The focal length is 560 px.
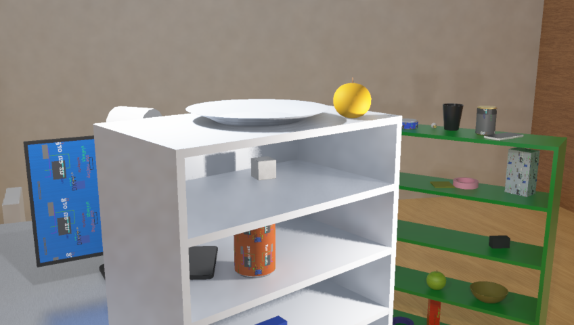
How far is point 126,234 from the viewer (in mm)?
937

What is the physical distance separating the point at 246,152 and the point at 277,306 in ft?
1.076

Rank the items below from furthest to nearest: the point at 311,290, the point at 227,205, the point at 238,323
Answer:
the point at 311,290 → the point at 238,323 → the point at 227,205

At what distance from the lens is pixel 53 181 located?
4.953 feet

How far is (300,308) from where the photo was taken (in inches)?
45.39

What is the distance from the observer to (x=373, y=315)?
112.5cm

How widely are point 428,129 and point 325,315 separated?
1.382m

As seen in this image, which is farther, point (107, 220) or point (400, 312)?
point (400, 312)

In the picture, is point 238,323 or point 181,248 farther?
point 238,323

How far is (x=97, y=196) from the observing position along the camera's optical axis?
1.575 metres

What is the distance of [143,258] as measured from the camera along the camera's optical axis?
89.9cm

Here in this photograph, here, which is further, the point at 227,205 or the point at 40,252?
the point at 40,252

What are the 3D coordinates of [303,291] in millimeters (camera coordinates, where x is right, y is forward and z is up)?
(36, 1228, -282)

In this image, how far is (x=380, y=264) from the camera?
1153 millimetres

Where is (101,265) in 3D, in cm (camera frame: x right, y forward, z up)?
(-56.0, 169.6, -31.1)

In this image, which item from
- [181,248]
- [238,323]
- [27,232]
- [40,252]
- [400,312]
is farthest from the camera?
[400,312]

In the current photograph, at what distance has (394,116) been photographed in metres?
1.069

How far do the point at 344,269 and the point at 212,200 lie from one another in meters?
0.278

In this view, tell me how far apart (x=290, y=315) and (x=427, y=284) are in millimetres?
1485

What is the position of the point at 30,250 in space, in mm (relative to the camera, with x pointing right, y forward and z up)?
(-840, 1843, -287)

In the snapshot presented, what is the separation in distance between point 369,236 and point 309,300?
0.186 meters

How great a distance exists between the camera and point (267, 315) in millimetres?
1123

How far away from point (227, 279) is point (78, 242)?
2.515 ft
